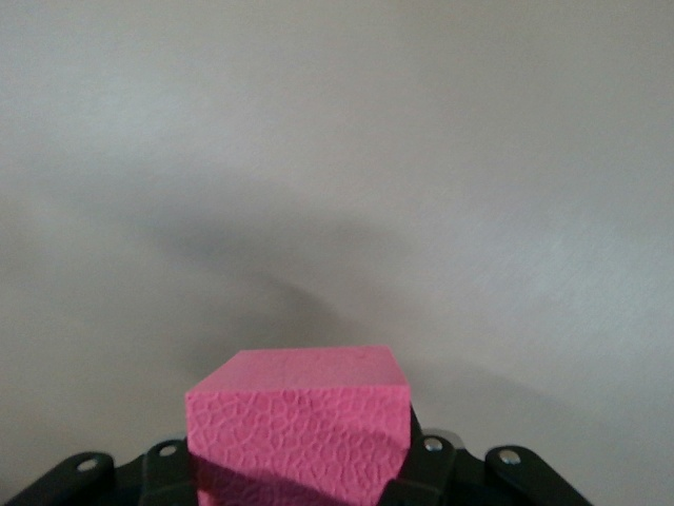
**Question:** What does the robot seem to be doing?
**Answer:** It seems to be gripping or picking up a pink block.

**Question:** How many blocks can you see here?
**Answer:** There is one block.

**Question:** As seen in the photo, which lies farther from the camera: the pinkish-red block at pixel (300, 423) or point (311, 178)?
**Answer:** I'd go with point (311, 178).

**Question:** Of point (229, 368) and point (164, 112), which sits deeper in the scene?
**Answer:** Point (164, 112) is the farther one.

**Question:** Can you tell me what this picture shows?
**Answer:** A bright pink block with a textured front sits between the black jaws of a gripper, in front of a plain, pale grey surface with soft shadows.

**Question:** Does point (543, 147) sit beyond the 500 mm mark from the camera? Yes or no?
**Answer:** no

